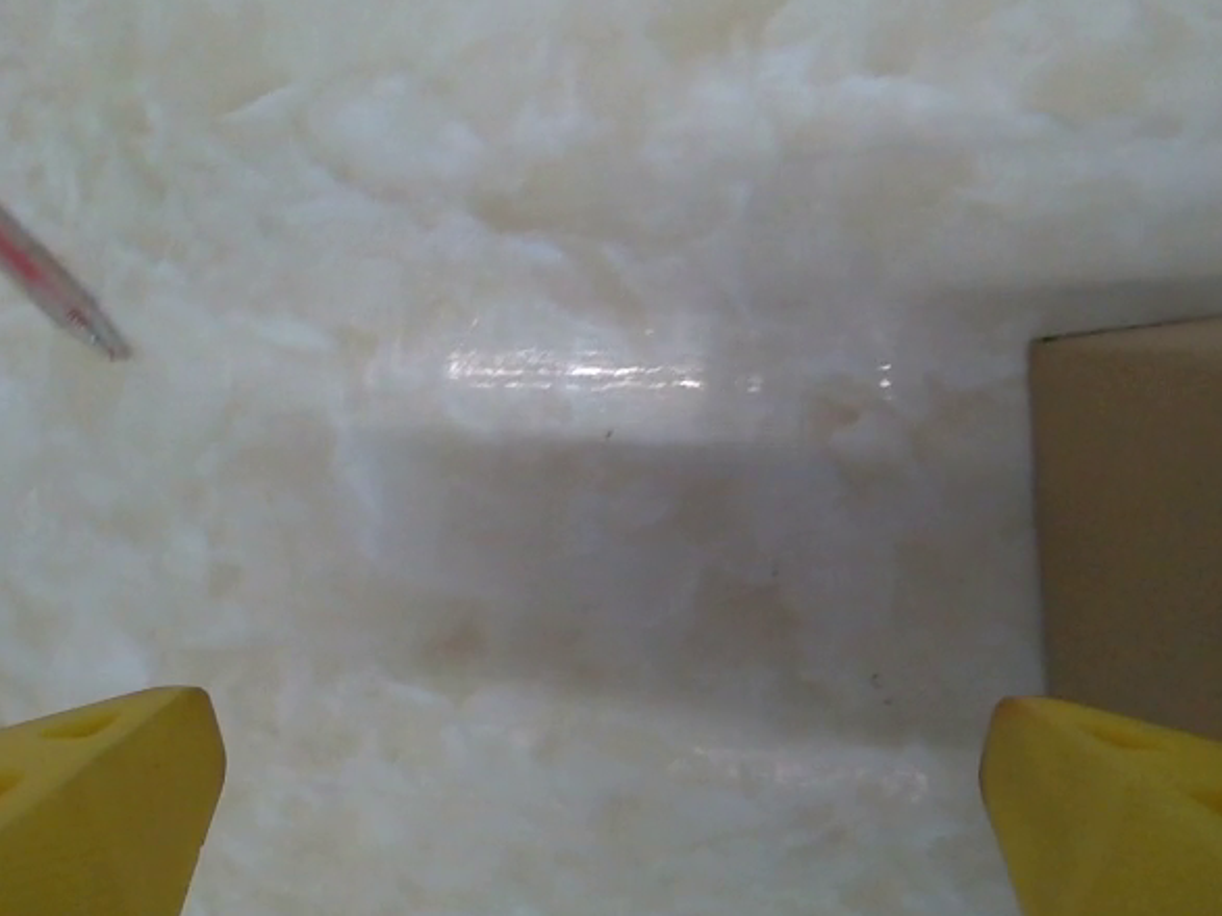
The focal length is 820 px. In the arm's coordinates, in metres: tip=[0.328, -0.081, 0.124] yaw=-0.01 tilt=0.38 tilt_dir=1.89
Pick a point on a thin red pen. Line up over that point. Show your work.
Thin red pen: at (26, 259)
Going straight down, the gripper lands at: (658, 528)
Gap right in the image: about -0.179 m
Gap up in the image: about 0.069 m
Image right, in the arm's axes = (cos(yaw), sin(yaw)) = (cos(-0.01), sin(-0.01)) = (1.000, -0.010)
Image up, in the arm's axes = (-sin(yaw), cos(yaw)) = (0.010, 1.000)
Move = gap right * image right + gap up * image up = -0.179 * (1.000, -0.010) + 0.069 * (0.010, 1.000) = (-0.178, 0.071) m
Target = tip + move = (0.328, -0.081) + (-0.178, 0.071) = (0.150, -0.010) m
Length of the move = sqrt((-0.178)^2 + 0.071^2) = 0.192 m
Lined up to begin with (within 0.02 m)? 0.192 >= 0.02, so no
